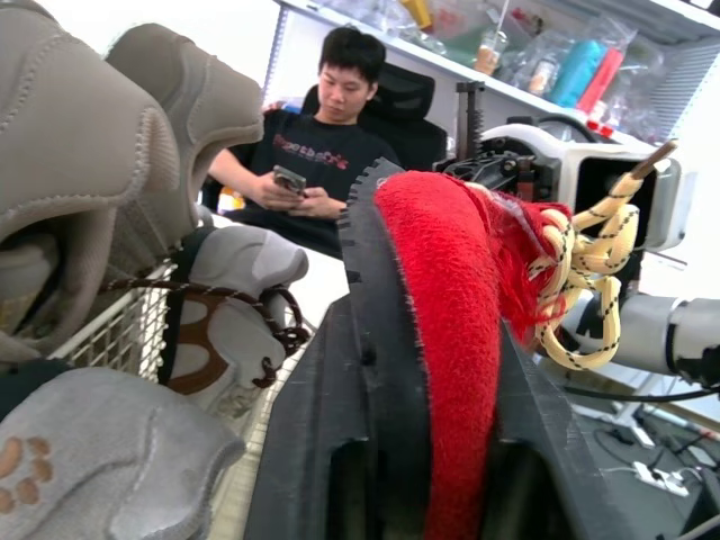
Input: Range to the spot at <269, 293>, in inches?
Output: It's 9.5 inches away.
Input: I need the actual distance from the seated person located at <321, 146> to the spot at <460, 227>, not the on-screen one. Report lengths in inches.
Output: Close to 49.6 inches.
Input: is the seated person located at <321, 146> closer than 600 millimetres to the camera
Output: No.
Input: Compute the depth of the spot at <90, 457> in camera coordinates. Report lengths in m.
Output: Its depth is about 0.113 metres.
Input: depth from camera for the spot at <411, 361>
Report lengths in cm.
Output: 6.2 centimetres from the camera.
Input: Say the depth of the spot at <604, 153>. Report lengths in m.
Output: Roughly 0.198 metres from the viewpoint.
